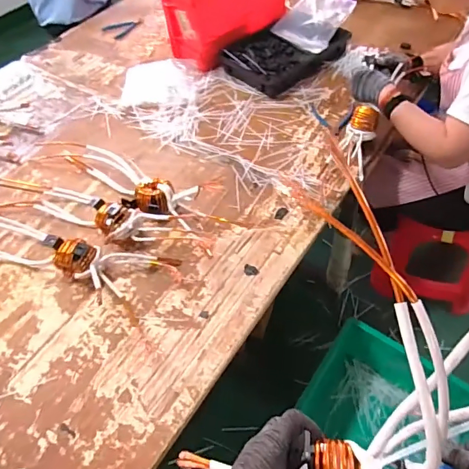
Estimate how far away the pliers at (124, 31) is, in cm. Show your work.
Opposite edges: (102, 29), (141, 22)
Physical size across the line of sight ≈ 15.0 cm
Apparent size = √((141 − 102)² + (29 − 22)²) = 40 px
Focal length ≈ 420 px
Distance = focal length × physical size ÷ apparent size = 420 × 15.0 ÷ 40 = 157.5 cm
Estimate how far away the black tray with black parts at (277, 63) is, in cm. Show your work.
Opposite edges: (248, 86), (344, 29)
Physical size across the line of sight ≈ 35.2 cm
Apparent size = √((344 − 248)² + (86 − 29)²) = 112 px
Distance = focal length × physical size ÷ apparent size = 420 × 35.2 ÷ 112 = 132.0 cm
